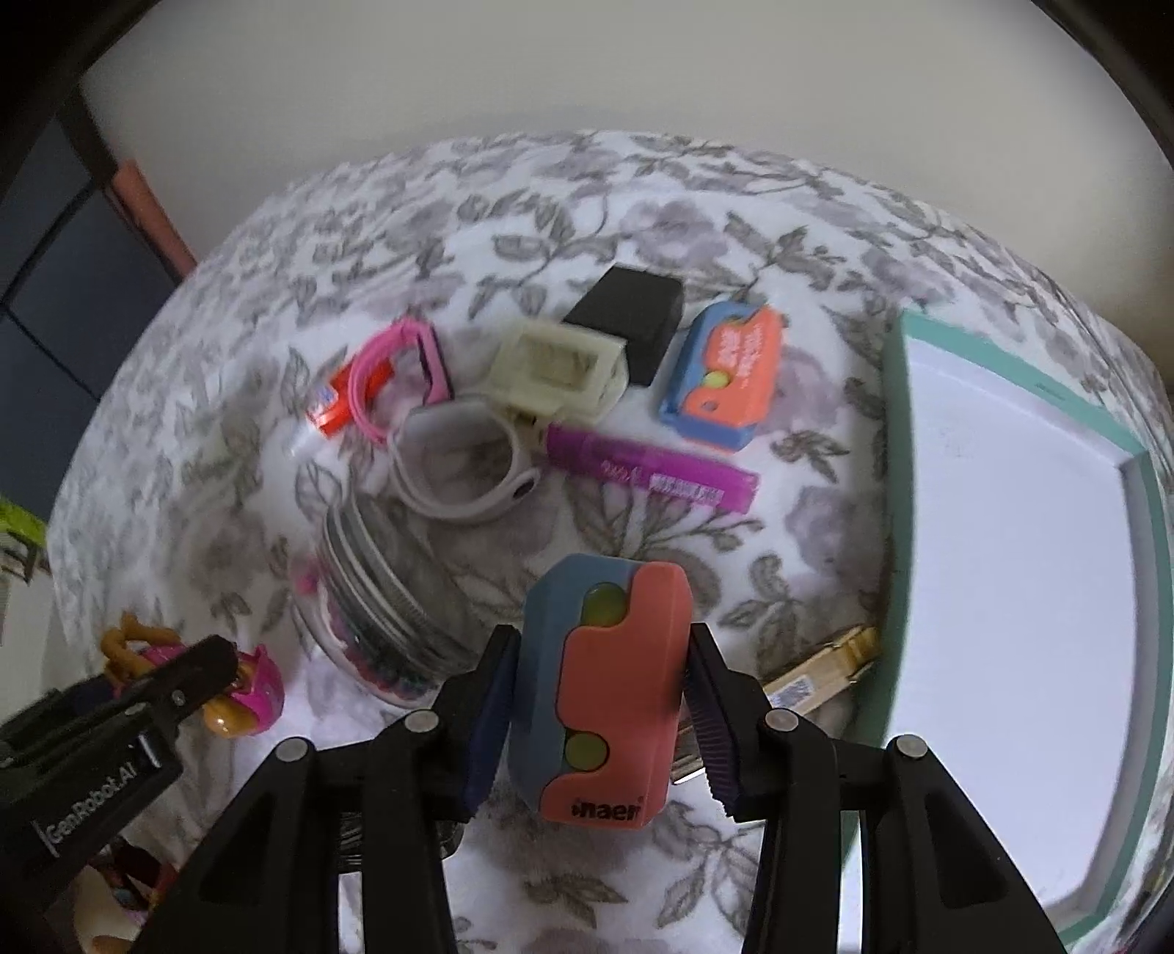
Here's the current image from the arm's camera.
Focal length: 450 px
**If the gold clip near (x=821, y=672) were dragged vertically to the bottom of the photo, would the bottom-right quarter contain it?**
Yes

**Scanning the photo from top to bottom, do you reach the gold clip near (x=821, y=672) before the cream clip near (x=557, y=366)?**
No

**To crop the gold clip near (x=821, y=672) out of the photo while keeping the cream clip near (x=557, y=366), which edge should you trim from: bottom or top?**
Bottom

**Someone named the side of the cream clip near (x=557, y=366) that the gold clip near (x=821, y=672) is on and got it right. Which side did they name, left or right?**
Right

